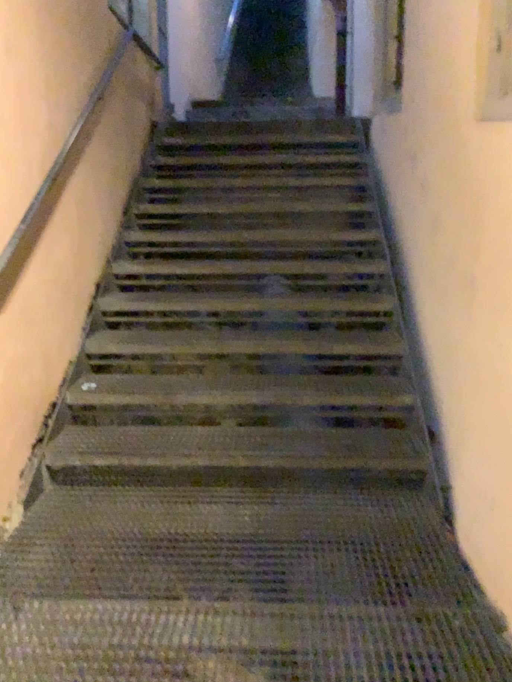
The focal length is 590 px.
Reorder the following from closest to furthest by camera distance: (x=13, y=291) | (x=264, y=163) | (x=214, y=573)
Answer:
1. (x=214, y=573)
2. (x=13, y=291)
3. (x=264, y=163)

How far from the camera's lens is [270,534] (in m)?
2.16

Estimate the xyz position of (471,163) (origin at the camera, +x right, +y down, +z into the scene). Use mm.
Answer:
(846, -700, 2304)

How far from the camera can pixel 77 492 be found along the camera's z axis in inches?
97.9

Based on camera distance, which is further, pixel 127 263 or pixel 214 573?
pixel 127 263

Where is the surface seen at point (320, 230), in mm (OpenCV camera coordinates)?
(403, -695, 3673)

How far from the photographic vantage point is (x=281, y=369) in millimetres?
3302

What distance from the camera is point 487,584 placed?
1.84m

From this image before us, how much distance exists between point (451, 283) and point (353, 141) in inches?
100

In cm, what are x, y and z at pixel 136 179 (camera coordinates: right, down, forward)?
(-88, -118, 428)

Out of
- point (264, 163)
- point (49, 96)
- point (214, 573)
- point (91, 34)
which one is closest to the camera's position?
point (214, 573)

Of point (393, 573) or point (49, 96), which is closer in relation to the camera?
point (393, 573)

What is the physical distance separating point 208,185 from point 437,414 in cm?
238

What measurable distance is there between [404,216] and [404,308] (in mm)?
556

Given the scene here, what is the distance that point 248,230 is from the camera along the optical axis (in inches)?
145

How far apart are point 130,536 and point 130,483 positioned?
1.42ft

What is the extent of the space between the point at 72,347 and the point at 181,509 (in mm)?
1063

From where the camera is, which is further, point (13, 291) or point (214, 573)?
point (13, 291)

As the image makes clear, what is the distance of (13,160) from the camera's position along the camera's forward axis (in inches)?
91.9

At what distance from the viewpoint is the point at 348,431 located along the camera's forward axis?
8.75 ft

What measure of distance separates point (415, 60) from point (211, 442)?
7.89 feet

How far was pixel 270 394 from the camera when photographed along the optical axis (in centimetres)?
273

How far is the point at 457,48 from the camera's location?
2.46 meters
